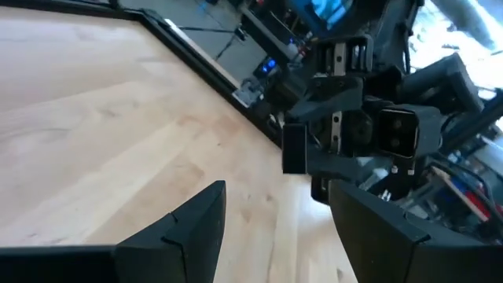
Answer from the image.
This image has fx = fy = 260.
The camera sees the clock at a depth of 172 millimetres.
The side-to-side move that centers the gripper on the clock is 17 millimetres to the right.
